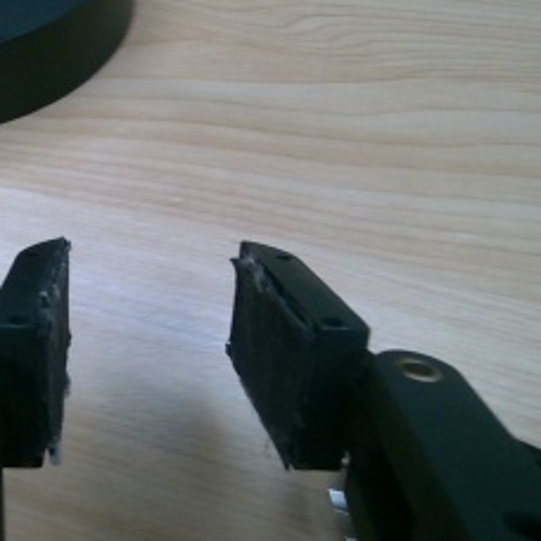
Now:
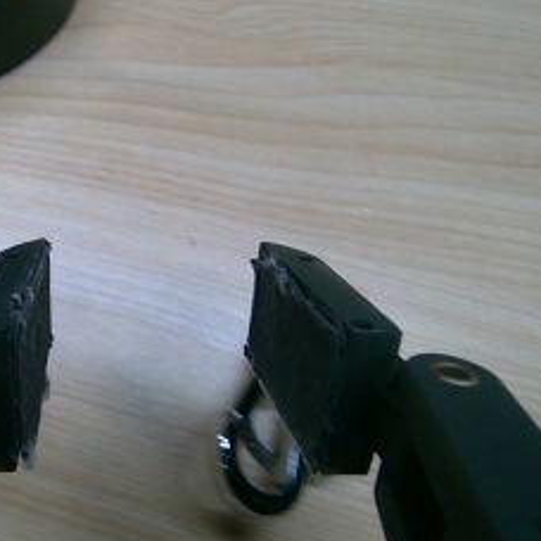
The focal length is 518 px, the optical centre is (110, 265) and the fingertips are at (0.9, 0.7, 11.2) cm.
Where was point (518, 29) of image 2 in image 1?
out of view
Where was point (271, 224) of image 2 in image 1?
[364, 252]
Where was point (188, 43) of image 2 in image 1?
[254, 59]
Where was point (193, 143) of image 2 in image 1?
[271, 166]
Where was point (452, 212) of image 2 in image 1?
out of view
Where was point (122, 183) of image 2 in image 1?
[198, 210]
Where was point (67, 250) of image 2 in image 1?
[147, 284]
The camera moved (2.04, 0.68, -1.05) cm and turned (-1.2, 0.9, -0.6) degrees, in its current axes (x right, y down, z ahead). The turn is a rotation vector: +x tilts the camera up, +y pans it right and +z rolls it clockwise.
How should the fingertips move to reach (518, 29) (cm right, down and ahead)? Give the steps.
Match in image 1: out of view, so can't triangulate
Depth: about 20.2 cm
Right of the camera: about 16.1 cm
Down from the camera: about -9.3 cm
From the fingertips = (right, down, depth) - fingertips = (16.1, -9.3, 20.2) - (0.9, 0.7, 11.2) = (15.2, -10.0, 9.0) cm
Would closing now pinch that exact spot? no
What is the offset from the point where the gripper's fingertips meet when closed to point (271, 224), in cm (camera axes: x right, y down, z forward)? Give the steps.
Match in image 1: (364, 252)
Lens distortion: small
Without the rotation = (364, 252) rotated by (1.2, -0.9, 0.6) degrees = (354, 244)
Parallax in x = 354 - 271 = 83 px
Pixels from centre = 354 - 110 = 244 px
Depth = (focal length * move right - pixels from centre * move ahead) / parallax = (518 * 2.04 - 244 * (-1.05)) / 83 = (1056.72 - (-256.2)) / 83 = 1312.92 / 83 = 15.8 cm
Right of the camera = (x - centre x) * depth / focal length = (271 - 110) * 15.8 / 518 = 4.9 cm
Down from the camera = (y - centre y) * depth / focal length = (224 - 265) * 15.8 / 518 = -1.3 cm
From the fingertips = (right, down, depth) - fingertips = (4.9, -1.3, 15.8) - (0.9, 0.7, 11.2) = (4.0, -2.0, 4.6) cm
Would closing now pinch that exact spot? no
